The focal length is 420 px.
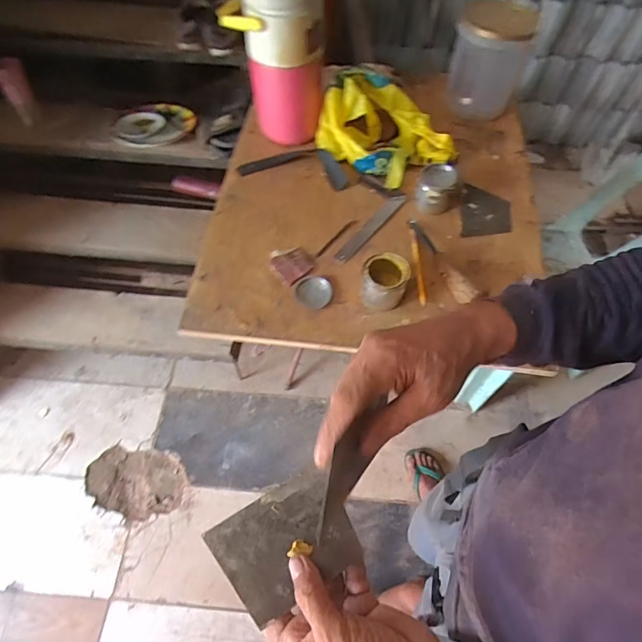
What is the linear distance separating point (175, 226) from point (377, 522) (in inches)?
41.41

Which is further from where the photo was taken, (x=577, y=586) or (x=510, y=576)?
(x=510, y=576)

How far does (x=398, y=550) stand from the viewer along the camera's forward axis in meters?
1.192

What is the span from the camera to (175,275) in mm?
1362

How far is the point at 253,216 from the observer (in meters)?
0.810

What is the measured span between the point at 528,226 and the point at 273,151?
1.749 ft

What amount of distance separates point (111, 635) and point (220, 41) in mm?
1563

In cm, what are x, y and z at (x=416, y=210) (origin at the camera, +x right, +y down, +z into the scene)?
(17.9, -20.6, 79.4)

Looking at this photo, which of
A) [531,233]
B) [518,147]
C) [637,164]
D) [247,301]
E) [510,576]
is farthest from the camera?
[637,164]

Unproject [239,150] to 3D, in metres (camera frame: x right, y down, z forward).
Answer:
(-0.186, -0.389, 0.973)

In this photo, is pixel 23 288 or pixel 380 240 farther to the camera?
pixel 23 288

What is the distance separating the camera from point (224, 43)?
1.093 m

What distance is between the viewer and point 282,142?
2.903ft

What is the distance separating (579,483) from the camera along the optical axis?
290mm

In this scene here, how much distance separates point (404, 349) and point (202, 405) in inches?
46.83

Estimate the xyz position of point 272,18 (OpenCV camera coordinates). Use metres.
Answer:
(-0.076, -0.472, 0.671)

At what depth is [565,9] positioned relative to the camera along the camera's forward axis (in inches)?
58.47

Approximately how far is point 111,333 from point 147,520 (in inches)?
22.08

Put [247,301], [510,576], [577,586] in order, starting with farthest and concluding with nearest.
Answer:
[247,301] → [510,576] → [577,586]

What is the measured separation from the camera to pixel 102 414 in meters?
1.354

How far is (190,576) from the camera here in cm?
115.7

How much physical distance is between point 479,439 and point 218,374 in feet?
2.905

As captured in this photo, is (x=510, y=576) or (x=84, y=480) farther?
(x=84, y=480)
